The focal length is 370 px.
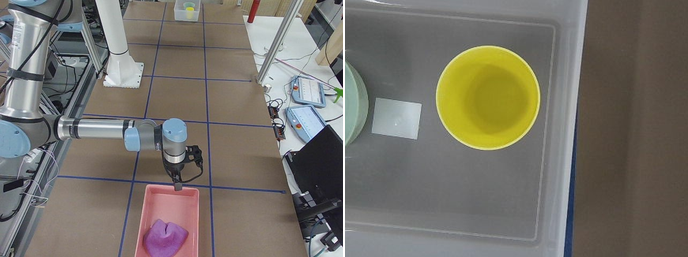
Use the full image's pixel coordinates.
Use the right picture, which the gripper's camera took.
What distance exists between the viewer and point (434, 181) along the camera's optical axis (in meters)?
0.36

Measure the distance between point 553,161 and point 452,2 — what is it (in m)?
0.17

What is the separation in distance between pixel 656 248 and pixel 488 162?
18.0cm

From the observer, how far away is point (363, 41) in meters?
0.36

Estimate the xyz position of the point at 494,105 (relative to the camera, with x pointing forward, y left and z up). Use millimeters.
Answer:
(348, 21, 21)

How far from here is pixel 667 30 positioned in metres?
0.34

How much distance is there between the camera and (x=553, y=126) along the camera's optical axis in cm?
34.9

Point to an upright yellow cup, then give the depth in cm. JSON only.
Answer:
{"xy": [489, 97], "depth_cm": 34.8}

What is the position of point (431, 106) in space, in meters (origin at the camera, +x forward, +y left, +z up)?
(0.356, 0.082, 0.021)

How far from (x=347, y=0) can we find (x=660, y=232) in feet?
1.22

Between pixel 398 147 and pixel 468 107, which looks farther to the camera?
pixel 398 147

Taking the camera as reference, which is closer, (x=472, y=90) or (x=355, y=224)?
(x=472, y=90)

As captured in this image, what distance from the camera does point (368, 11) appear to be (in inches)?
13.93

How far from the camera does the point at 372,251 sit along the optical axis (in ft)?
1.11

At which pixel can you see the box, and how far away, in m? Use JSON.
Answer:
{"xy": [573, 82], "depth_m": 0.250}

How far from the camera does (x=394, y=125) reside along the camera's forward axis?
359mm

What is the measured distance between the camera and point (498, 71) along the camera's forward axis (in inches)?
13.14

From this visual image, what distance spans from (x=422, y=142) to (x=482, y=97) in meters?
0.07
